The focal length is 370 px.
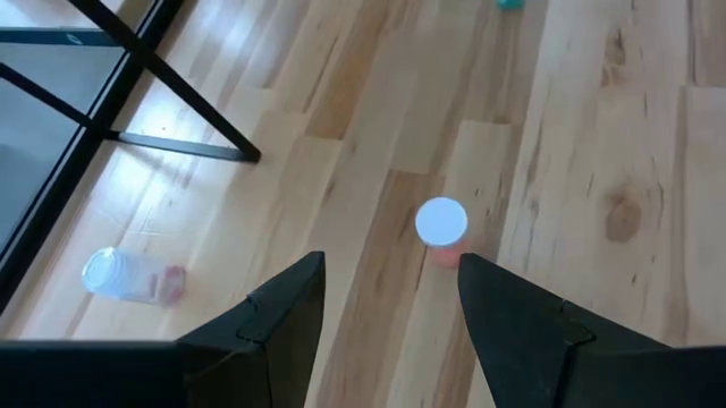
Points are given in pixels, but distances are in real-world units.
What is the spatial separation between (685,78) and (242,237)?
0.332m

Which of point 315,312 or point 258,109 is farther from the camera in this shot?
point 258,109

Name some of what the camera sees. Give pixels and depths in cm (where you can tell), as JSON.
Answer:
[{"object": "black frame posts", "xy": [193, 93], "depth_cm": 24.0}, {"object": "clear bottle", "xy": [125, 275]}, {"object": "pink bottle", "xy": [441, 227], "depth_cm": 18.6}]

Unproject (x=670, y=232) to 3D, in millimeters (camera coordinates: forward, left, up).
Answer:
(209, -176, -15)

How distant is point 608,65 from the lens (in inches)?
10.17

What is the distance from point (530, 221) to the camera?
234mm

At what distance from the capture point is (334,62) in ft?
1.101

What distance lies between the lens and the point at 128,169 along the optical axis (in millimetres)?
362

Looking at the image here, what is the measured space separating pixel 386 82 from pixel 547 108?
12.8cm

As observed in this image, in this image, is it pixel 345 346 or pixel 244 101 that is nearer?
pixel 345 346

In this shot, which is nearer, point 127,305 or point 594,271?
point 594,271

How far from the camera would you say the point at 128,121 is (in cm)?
38.9

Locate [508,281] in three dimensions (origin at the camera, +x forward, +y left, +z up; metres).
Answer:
(0.084, -0.033, -0.017)

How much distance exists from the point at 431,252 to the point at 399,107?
12.3 cm

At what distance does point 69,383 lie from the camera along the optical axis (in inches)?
1.36

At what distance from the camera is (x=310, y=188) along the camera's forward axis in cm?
29.2

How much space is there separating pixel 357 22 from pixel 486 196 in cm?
21.4

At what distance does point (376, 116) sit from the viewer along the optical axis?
300 millimetres
